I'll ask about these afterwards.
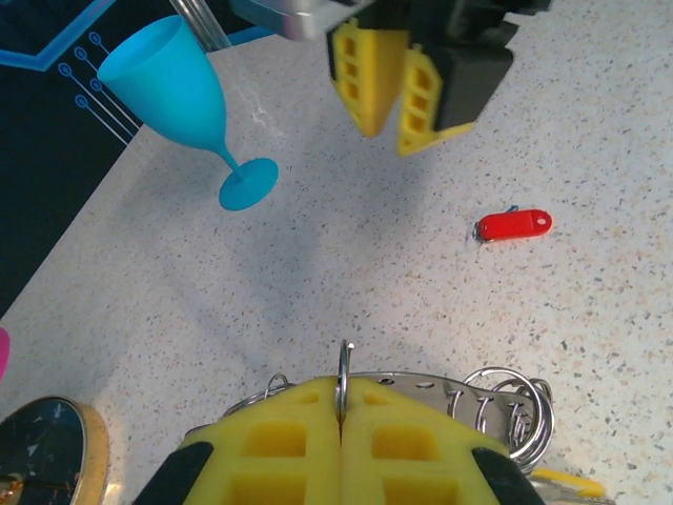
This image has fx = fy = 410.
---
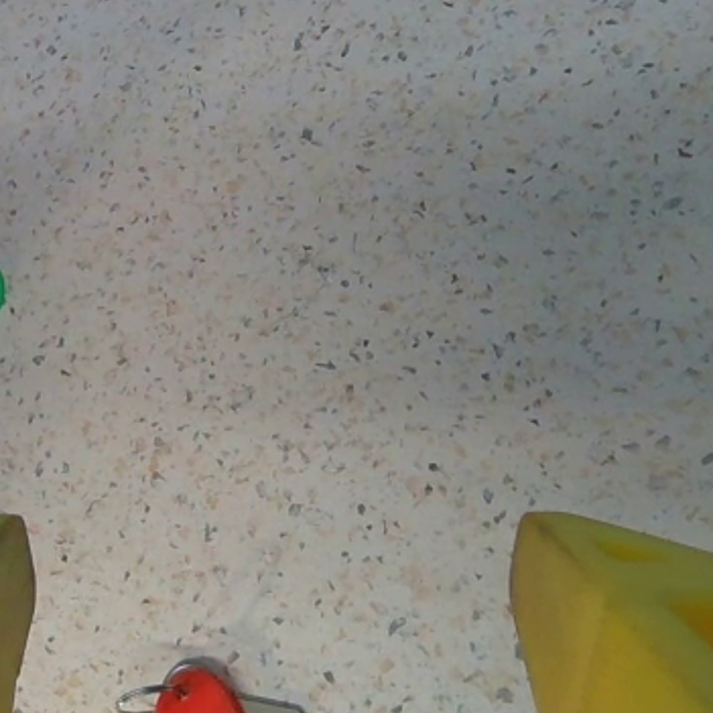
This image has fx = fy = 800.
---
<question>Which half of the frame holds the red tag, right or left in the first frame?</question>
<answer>right</answer>
